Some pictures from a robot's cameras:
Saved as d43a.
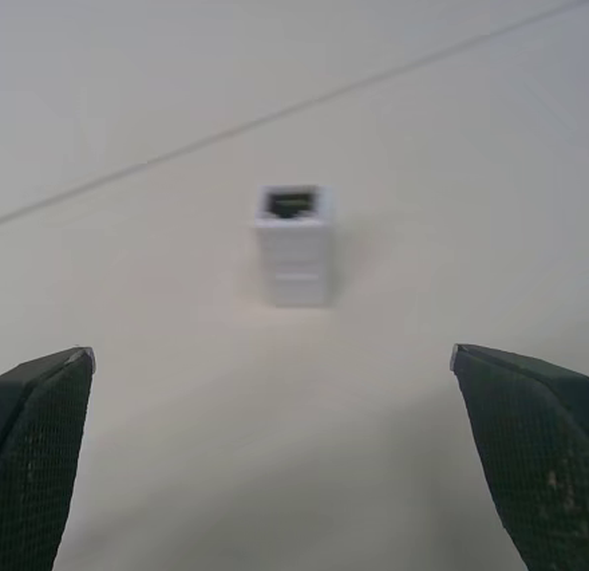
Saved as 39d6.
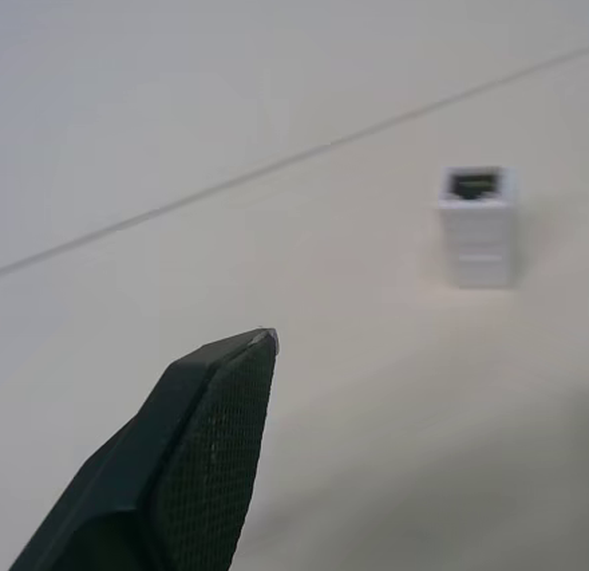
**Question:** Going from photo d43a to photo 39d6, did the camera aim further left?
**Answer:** yes

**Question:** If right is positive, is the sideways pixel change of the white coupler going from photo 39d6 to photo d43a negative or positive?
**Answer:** negative

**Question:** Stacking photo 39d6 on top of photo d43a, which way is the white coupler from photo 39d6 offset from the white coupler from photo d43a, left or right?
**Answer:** right

